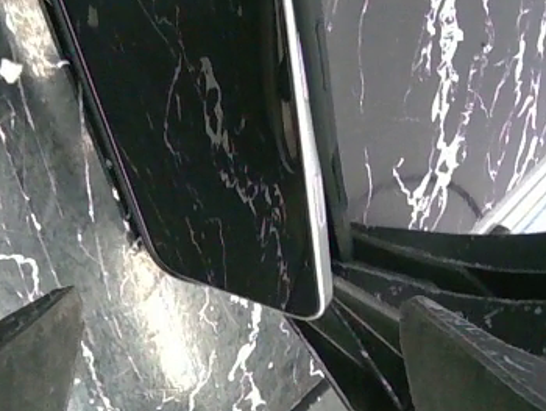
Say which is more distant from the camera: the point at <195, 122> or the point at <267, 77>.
The point at <195, 122>
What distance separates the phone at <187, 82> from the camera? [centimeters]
~16 cm
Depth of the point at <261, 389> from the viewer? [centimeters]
~33 cm
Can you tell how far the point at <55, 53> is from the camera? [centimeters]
~17 cm
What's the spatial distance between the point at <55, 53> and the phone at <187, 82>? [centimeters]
~5 cm
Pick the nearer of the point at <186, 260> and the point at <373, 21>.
The point at <186, 260>
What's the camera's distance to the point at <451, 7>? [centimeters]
~34 cm
